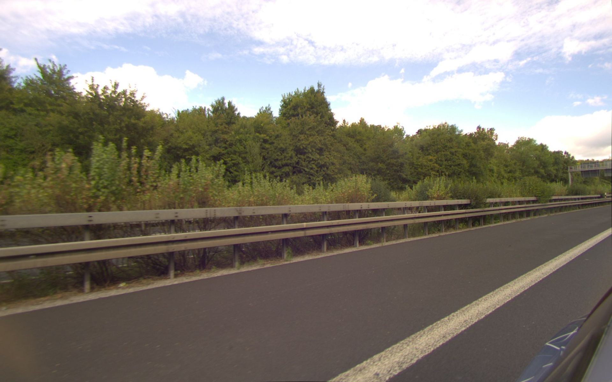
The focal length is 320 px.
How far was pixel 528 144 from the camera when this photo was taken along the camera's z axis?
7942 centimetres

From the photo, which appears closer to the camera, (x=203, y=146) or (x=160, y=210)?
(x=160, y=210)

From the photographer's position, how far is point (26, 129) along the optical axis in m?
21.8

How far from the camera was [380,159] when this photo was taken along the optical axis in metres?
44.6

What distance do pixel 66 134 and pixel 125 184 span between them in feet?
69.0

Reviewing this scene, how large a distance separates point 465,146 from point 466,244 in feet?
204

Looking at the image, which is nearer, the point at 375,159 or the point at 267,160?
the point at 267,160

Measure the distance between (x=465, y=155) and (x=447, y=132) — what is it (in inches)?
345

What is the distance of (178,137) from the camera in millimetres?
27533

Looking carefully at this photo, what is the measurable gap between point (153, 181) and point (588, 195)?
125 ft

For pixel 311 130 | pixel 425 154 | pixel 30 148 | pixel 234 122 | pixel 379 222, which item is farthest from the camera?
pixel 425 154

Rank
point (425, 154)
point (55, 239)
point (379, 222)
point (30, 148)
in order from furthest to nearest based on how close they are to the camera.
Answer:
point (425, 154) → point (30, 148) → point (379, 222) → point (55, 239)

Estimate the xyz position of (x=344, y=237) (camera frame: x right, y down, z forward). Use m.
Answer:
(1.26, 1.43, 9.36)

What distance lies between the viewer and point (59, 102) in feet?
82.2

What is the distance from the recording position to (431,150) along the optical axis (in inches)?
2161

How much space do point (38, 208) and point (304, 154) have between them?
33.1 m

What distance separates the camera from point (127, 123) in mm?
23154

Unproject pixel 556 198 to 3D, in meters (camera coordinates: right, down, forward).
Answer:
(19.19, 0.78, 23.89)

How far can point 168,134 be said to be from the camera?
28.4 m

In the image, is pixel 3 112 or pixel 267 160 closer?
pixel 3 112

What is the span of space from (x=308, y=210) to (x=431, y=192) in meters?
7.29

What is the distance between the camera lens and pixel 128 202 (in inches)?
223

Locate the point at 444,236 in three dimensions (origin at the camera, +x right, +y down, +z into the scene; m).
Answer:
(4.47, 1.49, 9.90)
